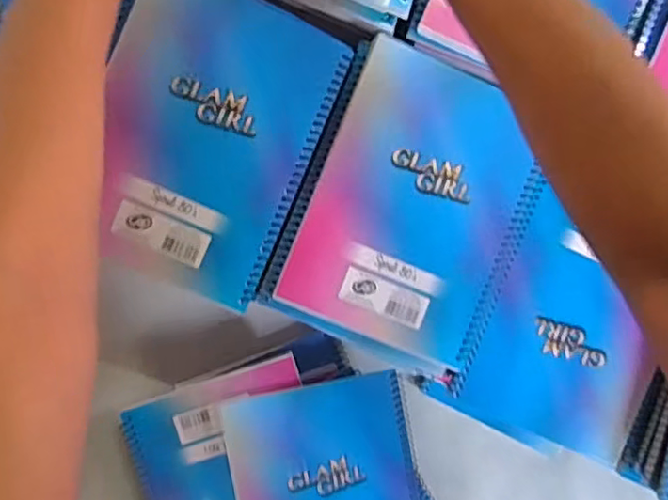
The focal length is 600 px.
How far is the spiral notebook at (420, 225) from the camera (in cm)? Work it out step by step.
Edges: (465, 70), (357, 344)
True size ≈ 21.0 cm
Size in pixels = √((465 − 357)² + (344 − 70)²) = 295 px
Depth = focal length × true size / size in pixels = 600 × 21.0 / 295 = 42.7 cm
